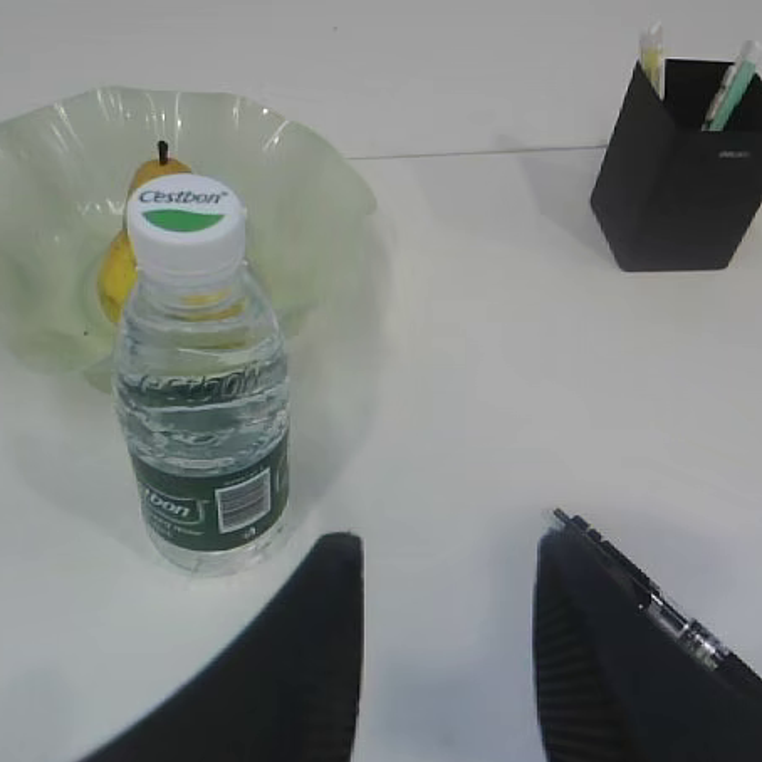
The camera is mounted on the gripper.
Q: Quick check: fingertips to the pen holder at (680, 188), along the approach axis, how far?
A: About 37.4 centimeters.
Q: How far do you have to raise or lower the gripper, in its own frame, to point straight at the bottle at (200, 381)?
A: Down by 2.3 centimeters.
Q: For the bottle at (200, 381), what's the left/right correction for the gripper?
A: Left by 7.7 centimeters.
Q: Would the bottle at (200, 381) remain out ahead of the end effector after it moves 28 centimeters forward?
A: No.
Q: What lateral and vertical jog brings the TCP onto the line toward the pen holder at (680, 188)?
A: Right by 13.4 centimeters, up by 0.3 centimeters.
